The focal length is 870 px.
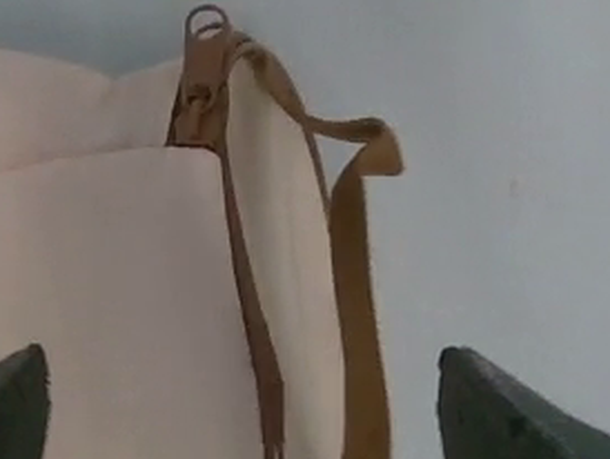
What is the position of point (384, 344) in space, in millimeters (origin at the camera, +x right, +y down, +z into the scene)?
(28, 42, 318)

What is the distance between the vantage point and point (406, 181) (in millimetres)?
314

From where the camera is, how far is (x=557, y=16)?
0.308 metres

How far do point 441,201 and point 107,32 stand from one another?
13.5cm

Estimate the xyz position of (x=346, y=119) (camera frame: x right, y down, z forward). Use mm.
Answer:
(14, -39, 313)

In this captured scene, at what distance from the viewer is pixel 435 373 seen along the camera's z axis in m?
0.317

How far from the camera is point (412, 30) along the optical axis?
310 mm

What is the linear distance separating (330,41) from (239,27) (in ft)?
0.108

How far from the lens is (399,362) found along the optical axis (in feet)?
1.045

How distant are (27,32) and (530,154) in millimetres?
186

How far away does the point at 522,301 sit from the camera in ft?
1.033

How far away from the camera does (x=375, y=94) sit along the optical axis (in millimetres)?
312

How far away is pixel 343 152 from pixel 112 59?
0.297 feet

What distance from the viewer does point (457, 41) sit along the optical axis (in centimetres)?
31.0

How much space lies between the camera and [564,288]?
31.4 centimetres

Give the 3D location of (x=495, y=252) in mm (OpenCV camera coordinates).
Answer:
(67, 9, 314)
